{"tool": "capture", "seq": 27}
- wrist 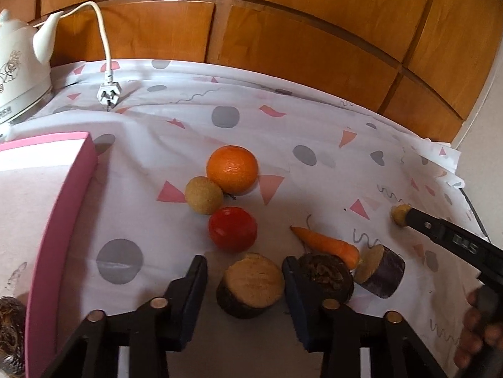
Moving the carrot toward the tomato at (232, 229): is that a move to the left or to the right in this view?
Left
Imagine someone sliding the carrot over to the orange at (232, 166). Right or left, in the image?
Left
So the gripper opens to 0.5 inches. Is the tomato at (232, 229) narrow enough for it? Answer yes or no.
No
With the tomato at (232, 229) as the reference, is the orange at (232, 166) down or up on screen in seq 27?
Up
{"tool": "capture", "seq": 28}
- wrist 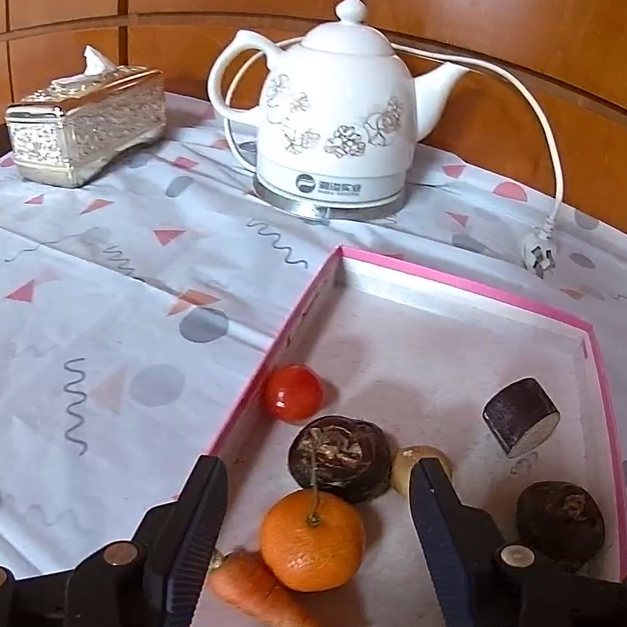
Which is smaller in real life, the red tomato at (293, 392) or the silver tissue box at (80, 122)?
The red tomato
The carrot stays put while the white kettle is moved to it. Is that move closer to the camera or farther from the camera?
Closer
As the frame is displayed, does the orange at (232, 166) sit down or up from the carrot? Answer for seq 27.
Up
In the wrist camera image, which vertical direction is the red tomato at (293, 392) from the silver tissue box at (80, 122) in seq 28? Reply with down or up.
Down
